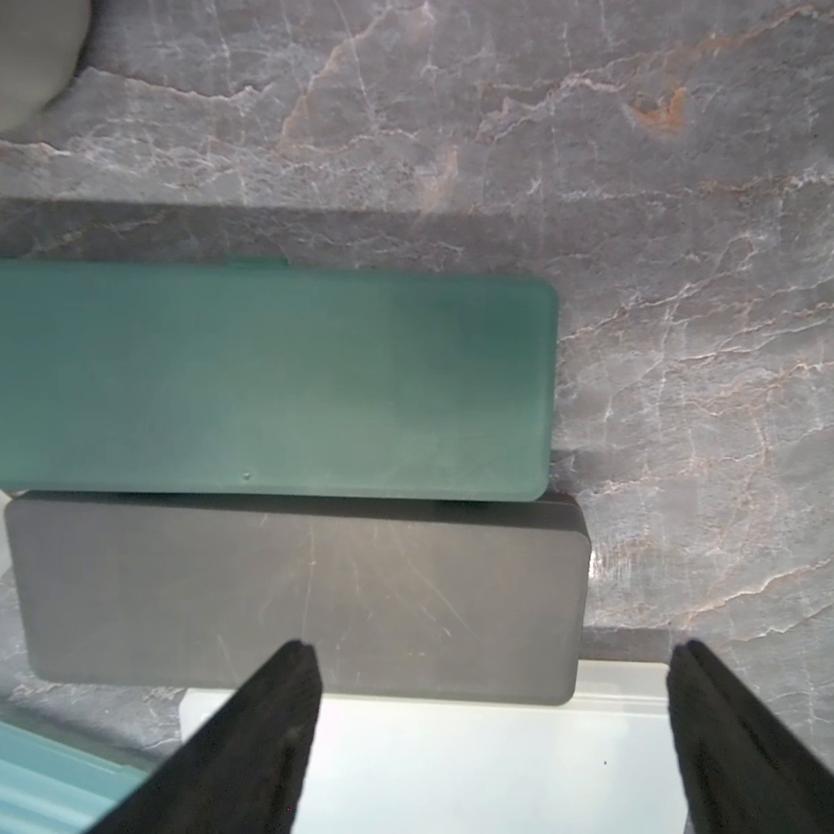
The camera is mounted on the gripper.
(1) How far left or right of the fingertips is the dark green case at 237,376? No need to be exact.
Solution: 8 centimetres left
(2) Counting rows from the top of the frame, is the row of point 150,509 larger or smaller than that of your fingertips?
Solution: Smaller
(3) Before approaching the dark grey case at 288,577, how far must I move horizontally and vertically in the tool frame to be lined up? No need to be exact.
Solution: 7 centimetres left / 3 centimetres down
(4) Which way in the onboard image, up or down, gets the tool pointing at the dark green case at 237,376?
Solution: Up
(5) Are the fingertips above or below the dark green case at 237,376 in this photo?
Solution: Below
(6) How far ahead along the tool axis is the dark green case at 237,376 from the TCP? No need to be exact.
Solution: 7 centimetres
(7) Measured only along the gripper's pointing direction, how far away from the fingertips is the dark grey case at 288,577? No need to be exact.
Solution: 5 centimetres
